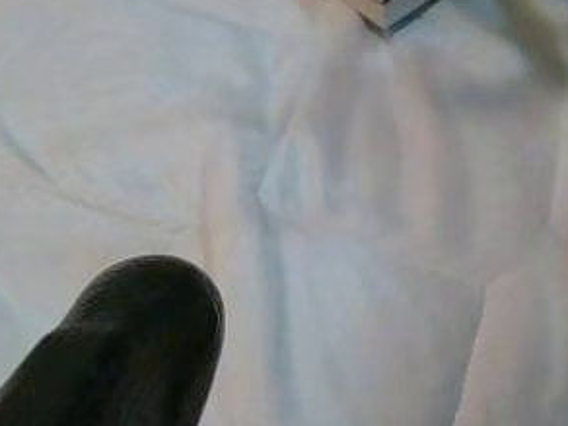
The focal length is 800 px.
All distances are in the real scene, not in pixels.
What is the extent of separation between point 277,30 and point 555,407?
0.631 feet

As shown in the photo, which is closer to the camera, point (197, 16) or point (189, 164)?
point (189, 164)

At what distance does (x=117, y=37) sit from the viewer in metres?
0.34

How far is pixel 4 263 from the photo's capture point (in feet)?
0.91

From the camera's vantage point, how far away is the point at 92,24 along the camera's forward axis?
1.142 ft

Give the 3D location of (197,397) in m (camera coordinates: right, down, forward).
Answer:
(-0.010, 0.022, 0.097)

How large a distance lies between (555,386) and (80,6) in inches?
9.89

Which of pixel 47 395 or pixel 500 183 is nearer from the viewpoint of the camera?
pixel 47 395

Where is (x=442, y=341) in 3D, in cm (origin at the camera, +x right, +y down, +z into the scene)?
(5.4, 4.4, 26.6)

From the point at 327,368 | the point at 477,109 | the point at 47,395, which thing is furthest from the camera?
the point at 477,109

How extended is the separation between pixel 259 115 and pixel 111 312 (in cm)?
23.4

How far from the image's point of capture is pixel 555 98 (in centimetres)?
31.0

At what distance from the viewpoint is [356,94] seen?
319mm

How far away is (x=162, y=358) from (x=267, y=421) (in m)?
0.17

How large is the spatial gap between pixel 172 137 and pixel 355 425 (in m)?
0.13

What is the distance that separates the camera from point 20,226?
0.934 ft

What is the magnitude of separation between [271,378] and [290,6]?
0.17 metres

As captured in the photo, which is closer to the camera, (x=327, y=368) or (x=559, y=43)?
(x=327, y=368)

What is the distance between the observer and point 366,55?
0.33 metres

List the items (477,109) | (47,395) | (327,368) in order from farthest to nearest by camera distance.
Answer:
(477,109) → (327,368) → (47,395)

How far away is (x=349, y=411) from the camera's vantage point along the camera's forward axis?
255 millimetres

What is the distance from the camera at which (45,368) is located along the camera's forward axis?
0.246 ft

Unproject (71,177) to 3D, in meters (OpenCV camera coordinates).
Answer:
(-0.075, -0.012, 0.297)
